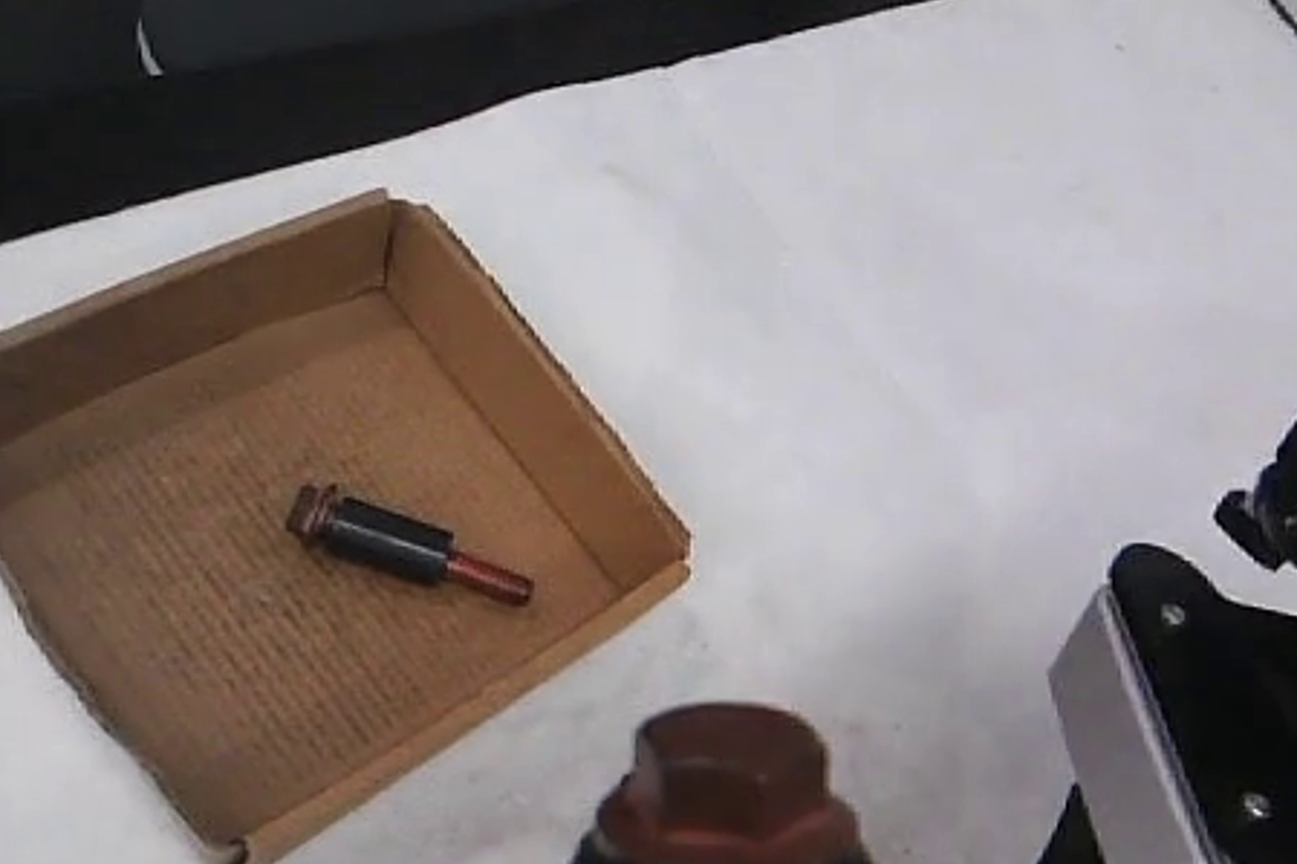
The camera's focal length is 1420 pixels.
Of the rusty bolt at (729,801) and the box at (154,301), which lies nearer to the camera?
The rusty bolt
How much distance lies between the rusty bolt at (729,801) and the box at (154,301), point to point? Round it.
35 centimeters
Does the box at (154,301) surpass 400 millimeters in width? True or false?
False
